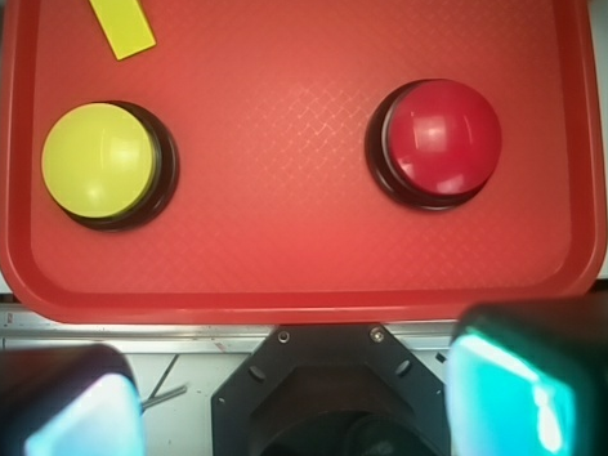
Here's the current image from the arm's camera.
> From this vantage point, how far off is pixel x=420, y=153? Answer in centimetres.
roughly 26.2cm
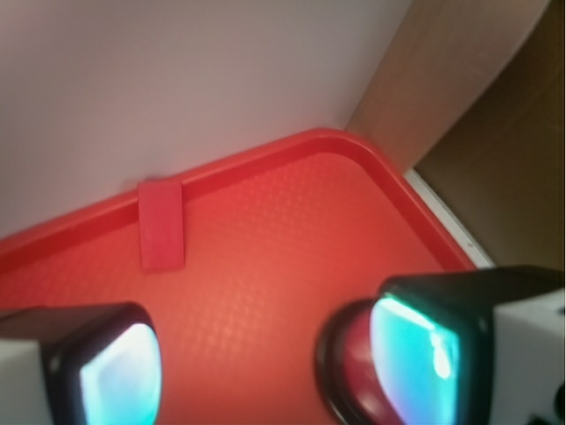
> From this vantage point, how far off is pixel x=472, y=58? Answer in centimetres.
roughly 17.2cm
